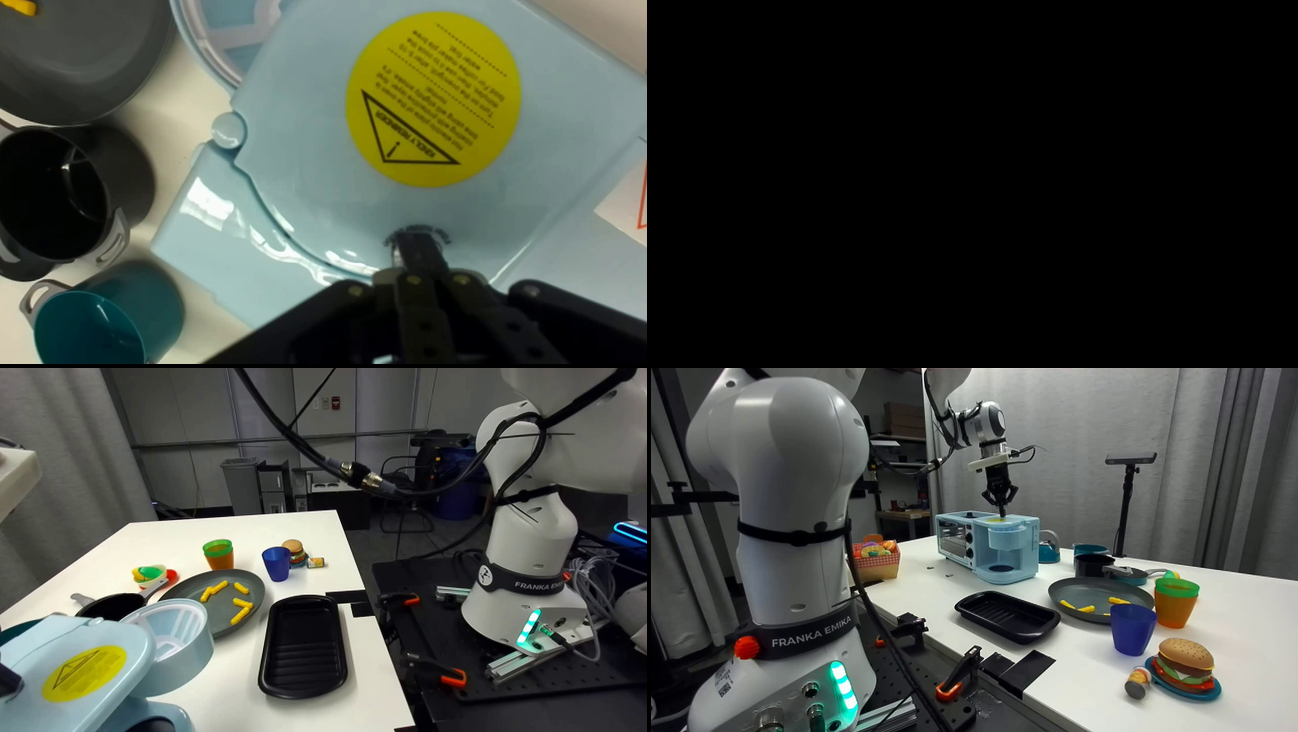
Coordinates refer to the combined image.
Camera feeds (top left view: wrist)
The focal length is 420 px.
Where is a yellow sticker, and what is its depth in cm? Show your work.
Location: (434, 99)
Edges: (346, 99), (521, 99)
Size in pixels = 521 - 346 = 175 px
Actual size ≈ 6.5 cm
Distance from the camera = focal length × actual size / size in pixels = 420 × 6.5 / 175 = 15.6 cm
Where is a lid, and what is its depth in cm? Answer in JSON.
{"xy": [435, 203], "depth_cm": 17.0}
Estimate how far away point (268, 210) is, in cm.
18.2
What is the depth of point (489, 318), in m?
0.101
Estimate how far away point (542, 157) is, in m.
0.160
